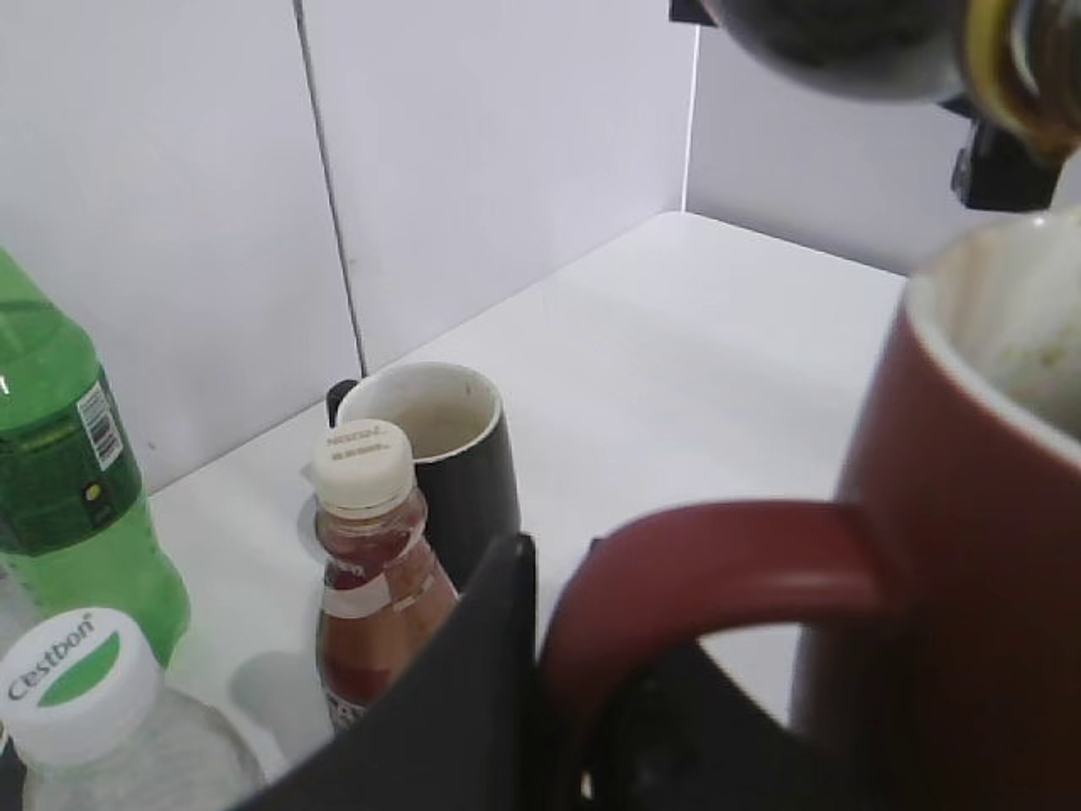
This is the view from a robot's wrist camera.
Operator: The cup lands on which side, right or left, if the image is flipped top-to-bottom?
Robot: right
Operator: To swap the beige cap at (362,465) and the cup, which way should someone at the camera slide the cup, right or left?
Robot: left
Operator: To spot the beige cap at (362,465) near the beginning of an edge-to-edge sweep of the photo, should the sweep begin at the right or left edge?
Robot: left
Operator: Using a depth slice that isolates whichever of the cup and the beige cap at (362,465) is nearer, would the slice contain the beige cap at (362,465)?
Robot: no
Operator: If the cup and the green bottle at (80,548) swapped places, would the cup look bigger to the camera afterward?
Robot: no
